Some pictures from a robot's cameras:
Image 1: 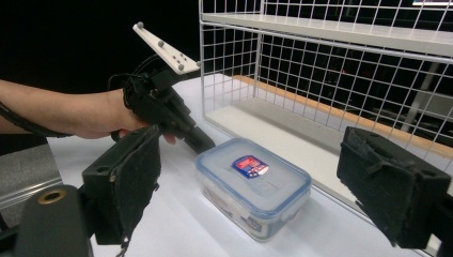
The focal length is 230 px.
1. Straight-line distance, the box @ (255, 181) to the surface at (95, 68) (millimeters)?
826 millimeters.
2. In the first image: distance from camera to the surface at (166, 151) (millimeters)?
385 millimeters.
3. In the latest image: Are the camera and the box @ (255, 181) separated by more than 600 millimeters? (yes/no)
No.
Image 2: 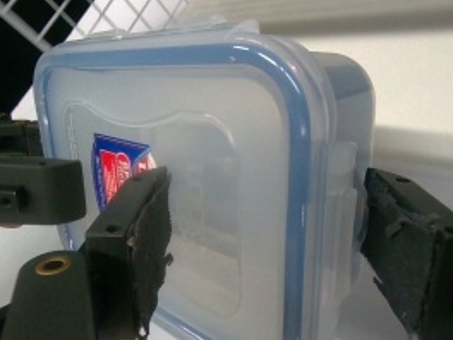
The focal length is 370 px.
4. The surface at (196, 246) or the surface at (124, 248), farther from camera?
The surface at (196, 246).
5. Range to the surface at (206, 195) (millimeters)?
91 millimeters.
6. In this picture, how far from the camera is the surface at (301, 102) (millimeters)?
67 millimeters.
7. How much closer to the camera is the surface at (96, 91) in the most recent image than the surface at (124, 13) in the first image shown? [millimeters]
700 millimeters.
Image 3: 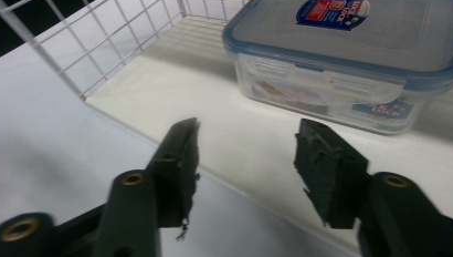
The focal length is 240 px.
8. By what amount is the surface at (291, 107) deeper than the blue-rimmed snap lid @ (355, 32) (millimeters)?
38 millimeters.
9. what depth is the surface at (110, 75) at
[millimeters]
260 millimeters.
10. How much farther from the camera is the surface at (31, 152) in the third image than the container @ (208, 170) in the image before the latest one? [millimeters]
119 millimeters.
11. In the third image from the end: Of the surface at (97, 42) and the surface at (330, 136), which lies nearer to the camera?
The surface at (330, 136).
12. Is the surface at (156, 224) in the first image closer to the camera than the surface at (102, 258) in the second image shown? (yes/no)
No.
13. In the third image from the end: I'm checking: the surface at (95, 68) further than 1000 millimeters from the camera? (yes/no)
No.
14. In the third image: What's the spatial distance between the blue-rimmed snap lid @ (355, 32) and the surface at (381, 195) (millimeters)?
96 millimeters.
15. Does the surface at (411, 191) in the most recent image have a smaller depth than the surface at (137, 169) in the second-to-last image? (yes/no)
Yes.
